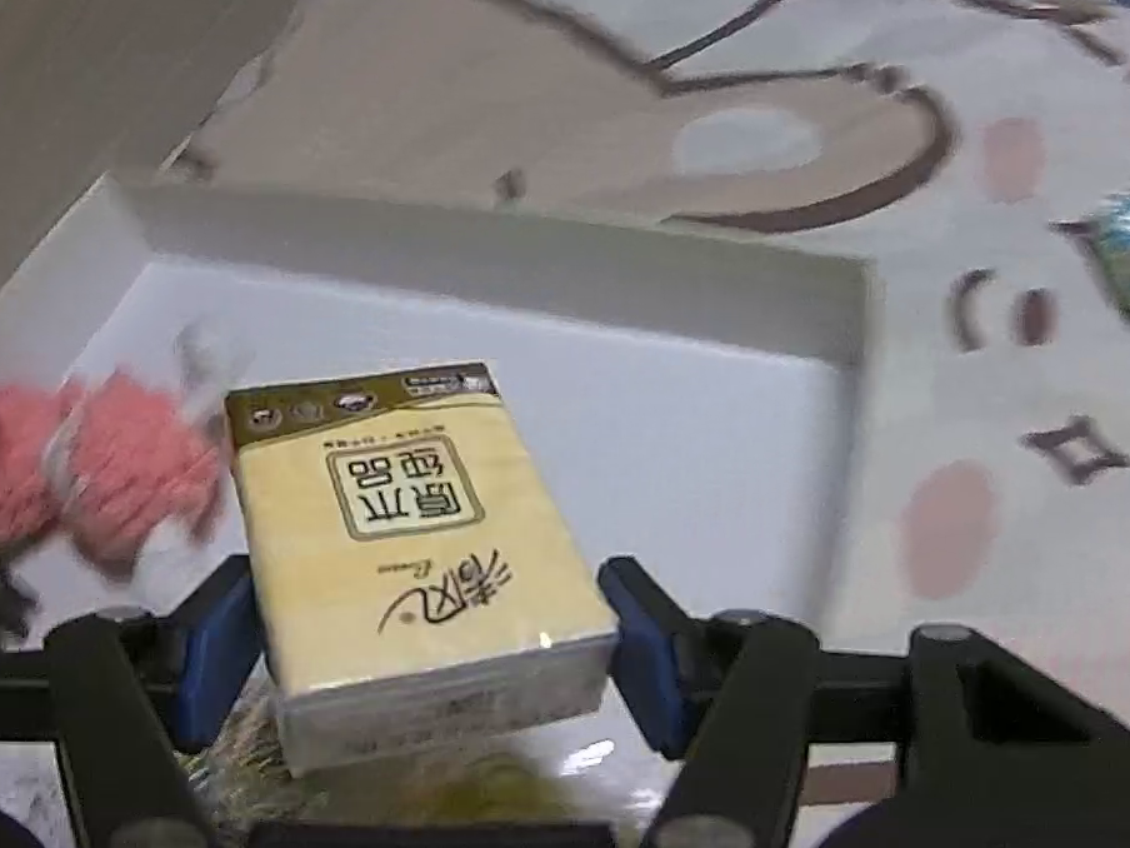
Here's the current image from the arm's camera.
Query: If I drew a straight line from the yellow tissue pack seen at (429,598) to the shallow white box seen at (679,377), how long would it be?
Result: I'd say 200 millimeters.
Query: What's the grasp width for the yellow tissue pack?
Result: It measures about 43 millimeters.
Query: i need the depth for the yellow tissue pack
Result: 118 millimeters or so.
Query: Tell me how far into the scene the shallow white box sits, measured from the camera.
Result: 299 millimeters, roughly.
